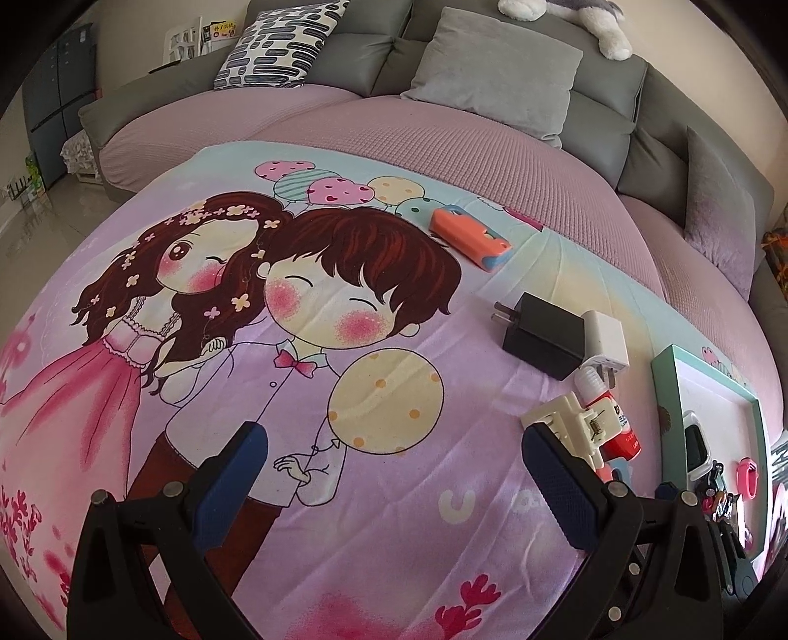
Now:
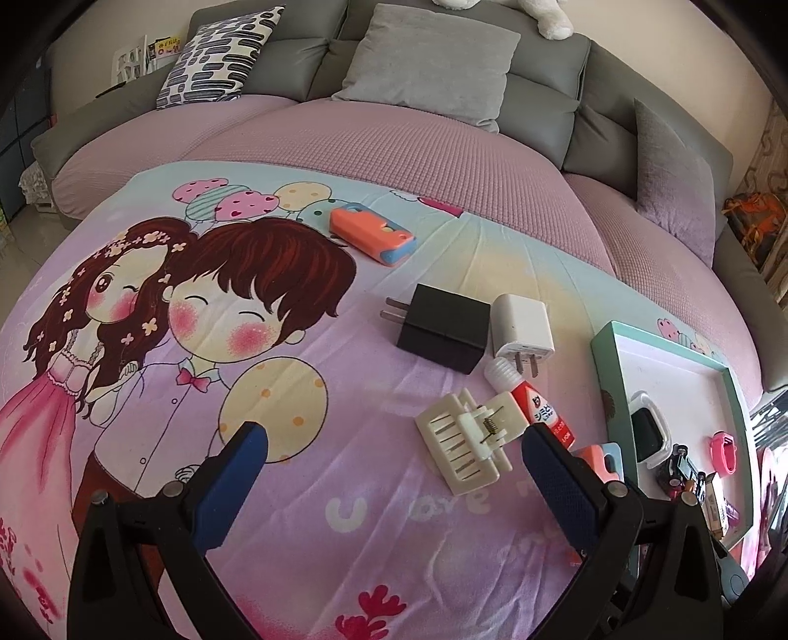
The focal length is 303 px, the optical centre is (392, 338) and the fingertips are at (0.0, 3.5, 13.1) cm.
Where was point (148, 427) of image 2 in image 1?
[239, 410]
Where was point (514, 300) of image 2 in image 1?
[599, 317]
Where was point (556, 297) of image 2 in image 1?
[625, 317]
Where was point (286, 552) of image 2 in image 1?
[397, 545]
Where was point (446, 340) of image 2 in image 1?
[552, 347]
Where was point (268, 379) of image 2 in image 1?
[382, 370]
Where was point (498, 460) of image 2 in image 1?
[596, 457]
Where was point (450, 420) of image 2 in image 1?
[549, 421]
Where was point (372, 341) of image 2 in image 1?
[482, 341]
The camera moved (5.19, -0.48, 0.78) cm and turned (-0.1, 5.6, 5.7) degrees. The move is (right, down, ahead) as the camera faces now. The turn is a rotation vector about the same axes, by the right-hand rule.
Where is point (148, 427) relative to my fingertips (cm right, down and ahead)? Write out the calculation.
Same point in image 1: (239, 410)
Lens distortion: too large to triangulate
Depth by eye ≈ 13.1 cm
Right of the camera ≈ -14.5 cm
Down from the camera ≈ 5.2 cm
From the fingertips = (right, down, depth) − fingertips = (-14.5, 5.2, 13.1) − (0.0, 3.5, 13.1) = (-14.5, 1.7, 0.0) cm
If I closed now, would that point be between the fingertips? no
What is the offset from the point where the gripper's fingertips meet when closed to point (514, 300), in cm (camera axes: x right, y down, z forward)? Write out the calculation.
Same point in image 1: (599, 317)
Lens distortion: too large to triangulate
Depth by eye ≈ 20.3 cm
Right of the camera ≈ 8.7 cm
Down from the camera ≈ -2.7 cm
From the fingertips = (right, down, depth) − fingertips = (8.7, -2.7, 20.3) − (0.0, 3.5, 13.1) = (8.7, -6.2, 7.2) cm
If I closed now, would that point be between the fingertips? no
